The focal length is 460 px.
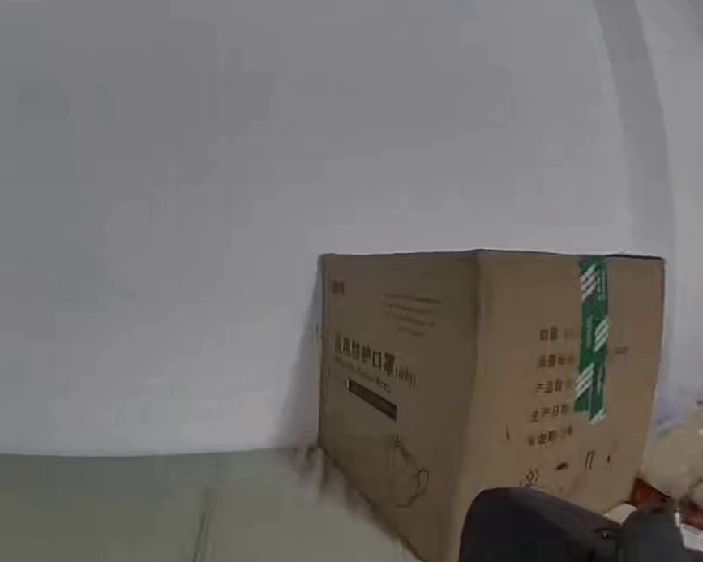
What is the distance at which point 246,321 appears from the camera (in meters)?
1.10

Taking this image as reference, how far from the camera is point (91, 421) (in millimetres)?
940

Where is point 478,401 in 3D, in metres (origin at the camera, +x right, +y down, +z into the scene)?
(0.188, 0.166, 0.643)

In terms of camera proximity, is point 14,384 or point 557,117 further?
point 557,117

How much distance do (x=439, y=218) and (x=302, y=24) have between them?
648 mm

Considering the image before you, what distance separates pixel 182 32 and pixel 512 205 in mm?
1072

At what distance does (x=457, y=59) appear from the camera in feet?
4.36

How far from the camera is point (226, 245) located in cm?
107.0

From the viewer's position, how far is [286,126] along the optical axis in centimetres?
111.9

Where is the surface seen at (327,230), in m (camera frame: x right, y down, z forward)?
(-0.060, -0.127, 1.177)

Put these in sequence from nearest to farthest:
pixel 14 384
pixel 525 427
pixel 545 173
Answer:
pixel 525 427
pixel 14 384
pixel 545 173

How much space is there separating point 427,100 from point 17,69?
1112mm

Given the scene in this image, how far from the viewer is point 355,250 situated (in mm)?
1211

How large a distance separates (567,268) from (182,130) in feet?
2.86

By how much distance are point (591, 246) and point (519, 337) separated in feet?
3.67

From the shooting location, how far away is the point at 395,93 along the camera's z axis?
1243mm

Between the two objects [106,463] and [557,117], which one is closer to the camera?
[106,463]

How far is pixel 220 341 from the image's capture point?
1073 millimetres

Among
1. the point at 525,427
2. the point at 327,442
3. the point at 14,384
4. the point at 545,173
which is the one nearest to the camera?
the point at 525,427

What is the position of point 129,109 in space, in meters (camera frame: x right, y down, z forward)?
(-0.506, -0.419, 0.952)

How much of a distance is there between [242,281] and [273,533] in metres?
0.59

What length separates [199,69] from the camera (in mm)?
1019

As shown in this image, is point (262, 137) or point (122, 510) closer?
point (122, 510)
